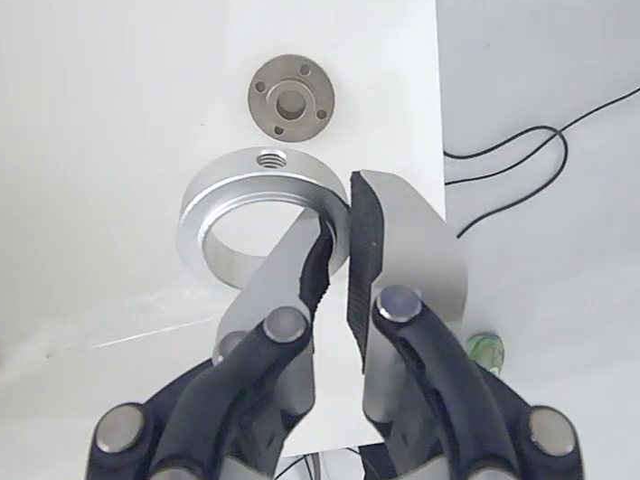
<question>Does a band rising from the image's bottom edge touch the grey round flange near (256, 174) before it touches the small round metal flange near (288, 95)?</question>
<answer>yes</answer>
<question>Of the small round metal flange near (288, 95) and the grey round flange near (256, 174), is the grey round flange near (256, 174) the one that isn't nearer the camera?</question>
<answer>no</answer>
<question>Turn the image upside down: which of the grey round flange near (256, 174) or the small round metal flange near (288, 95) would now appear higher?</question>
<answer>the grey round flange</answer>
